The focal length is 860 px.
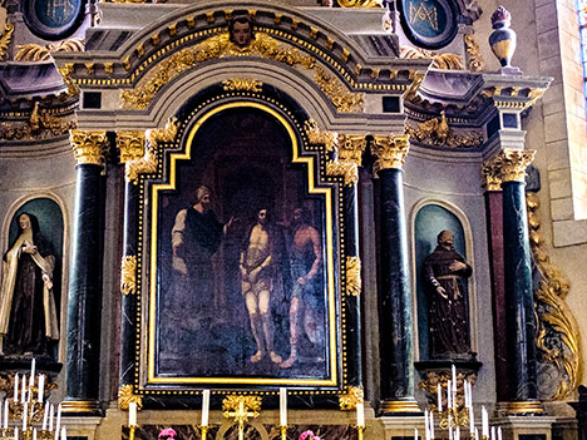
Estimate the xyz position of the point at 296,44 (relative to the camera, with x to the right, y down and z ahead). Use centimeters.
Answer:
(3, -182, 913)

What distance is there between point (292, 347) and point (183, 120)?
2627 millimetres

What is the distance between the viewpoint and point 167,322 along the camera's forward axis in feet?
27.7

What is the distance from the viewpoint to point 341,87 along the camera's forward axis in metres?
9.16

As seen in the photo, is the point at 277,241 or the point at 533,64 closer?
the point at 277,241

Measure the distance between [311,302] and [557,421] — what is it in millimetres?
2870

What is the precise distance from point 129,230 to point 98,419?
190 centimetres

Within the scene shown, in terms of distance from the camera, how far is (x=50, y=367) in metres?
8.76

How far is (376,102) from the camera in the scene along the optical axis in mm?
9220

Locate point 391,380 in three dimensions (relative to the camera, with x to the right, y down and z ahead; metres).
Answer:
(0.98, 1.60, 8.52)

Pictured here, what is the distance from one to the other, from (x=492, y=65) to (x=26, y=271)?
6.05 metres

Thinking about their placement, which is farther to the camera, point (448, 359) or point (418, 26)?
point (418, 26)

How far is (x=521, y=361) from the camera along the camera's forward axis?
9.01 m

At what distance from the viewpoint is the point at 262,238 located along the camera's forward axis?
879 centimetres

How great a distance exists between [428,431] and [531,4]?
666 cm

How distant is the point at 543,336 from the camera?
9.51 metres

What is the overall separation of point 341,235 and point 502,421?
8.29ft

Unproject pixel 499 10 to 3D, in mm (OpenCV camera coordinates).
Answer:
(2365, -2394, 10113)

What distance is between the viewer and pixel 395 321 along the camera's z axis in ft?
28.5

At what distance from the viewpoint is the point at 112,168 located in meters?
9.19
